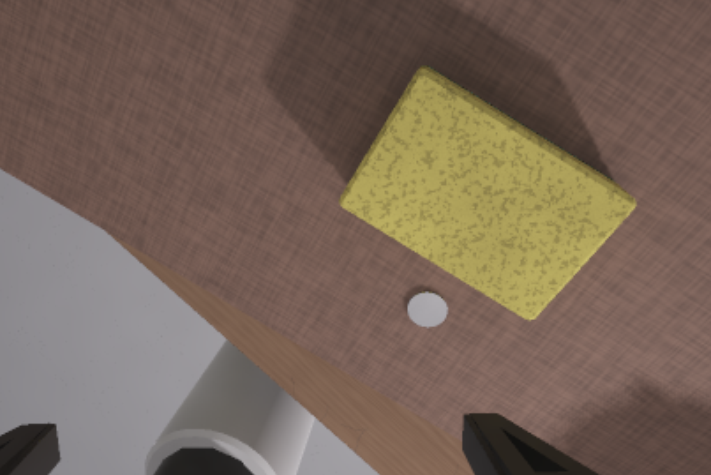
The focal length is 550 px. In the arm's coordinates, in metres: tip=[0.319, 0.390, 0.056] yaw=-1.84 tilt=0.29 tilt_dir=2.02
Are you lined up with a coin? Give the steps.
Coin: pixel (427, 308)
Where the gripper would land: (367, 197)
Error right in the image ≈ 0.028 m
Error up in the image ≈ -0.064 m
Image right, in the arm's axes = (cos(yaw), sin(yaw)) = (cos(-1.84), sin(-1.84)) = (-0.266, -0.964)
Image up, in the arm's axes = (-sin(yaw), cos(yaw)) = (0.964, -0.266)
Move = error right × image right + error up × image up = 0.028 × (-0.266, -0.964) + (-0.064) × (0.964, -0.266) = (-0.069, -0.010) m
Target = tip + move = (0.319, 0.390) + (-0.069, -0.010) = (0.250, 0.380) m
Length of the move = √((-0.069)² + (-0.010)²) = 0.070 m
Lined up (within 0.02 m)? 0.070 ≥ 0.02, so no
